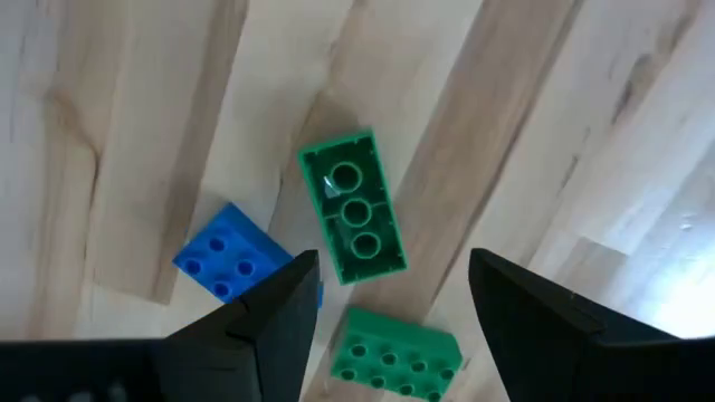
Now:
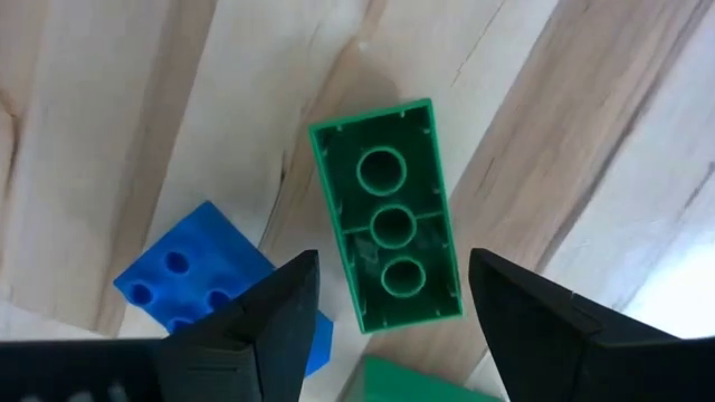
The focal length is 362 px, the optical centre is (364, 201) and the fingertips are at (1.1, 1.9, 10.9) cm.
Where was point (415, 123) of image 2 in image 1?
[364, 147]
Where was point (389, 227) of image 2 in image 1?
[353, 213]
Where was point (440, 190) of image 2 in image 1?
[384, 188]
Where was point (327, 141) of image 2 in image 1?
[310, 160]
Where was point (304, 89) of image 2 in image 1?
[293, 122]
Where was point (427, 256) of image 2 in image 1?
[380, 230]
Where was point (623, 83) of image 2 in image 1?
[508, 106]
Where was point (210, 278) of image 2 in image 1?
[238, 254]
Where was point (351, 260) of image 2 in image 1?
[330, 237]
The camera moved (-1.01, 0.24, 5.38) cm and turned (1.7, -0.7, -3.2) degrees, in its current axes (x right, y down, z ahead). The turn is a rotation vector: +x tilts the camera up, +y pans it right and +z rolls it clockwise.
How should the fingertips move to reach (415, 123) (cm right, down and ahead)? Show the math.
Same point in image 1: (364, 147)
Lens distortion: small
With the camera's turn undone = (364, 147) rotated by (-1.7, 0.7, 3.2) degrees = (371, 158)
Shift in x = 371 - 415 = -44 px
Pixels from centre = 371 - 364 = 7 px
Depth = (focal length * move right - pixels from centre * move ahead) / shift = (362 * (-1.01) - 7 * 5.38) / (-44) = (-365.62 - 37.66) / (-44) = -403.28 / (-44) = 9.2 cm
Right of the camera = (x - centre x) * depth / focal length = (415 - 364) * 9.2 / 362 = 1.3 cm
Down from the camera = (y - centre y) * depth / focal length = (123 - 201) * 9.2 / 362 = -2.0 cm
From the fingertips = (right, down, depth) - fingertips = (1.3, -2.0, 9.2) - (1.1, 1.9, 10.9) = (0.2, -3.9, -1.7) cm
Is that point where the fingertips would close? no
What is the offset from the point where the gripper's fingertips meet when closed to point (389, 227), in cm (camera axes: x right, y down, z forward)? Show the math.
Same point in image 1: (353, 213)
Lens distortion: small
With the camera's turn undone = (353, 213) rotated by (-1.7, 0.7, 3.2) degrees = (356, 223)
Shift in x = 356 - 389 = -33 px
Pixels from centre = 356 - 364 = -8 px
Depth = (focal length * move right - pixels from centre * move ahead) / shift = (362 * (-1.01) - (-8) * 5.38) / (-33) = (-365.62 - (-43.04)) / (-33) = -322.58 / (-33) = 9.8 cm
Right of the camera = (x - centre x) * depth / focal length = (389 - 364) * 9.8 / 362 = 0.7 cm
Down from the camera = (y - centre y) * depth / focal length = (227 - 201) * 9.8 / 362 = 0.7 cm
From the fingertips = (right, down, depth) - fingertips = (0.7, 0.7, 9.8) - (1.1, 1.9, 10.9) = (-0.4, -1.2, -1.1) cm
Is that point where the fingertips would close? maybe
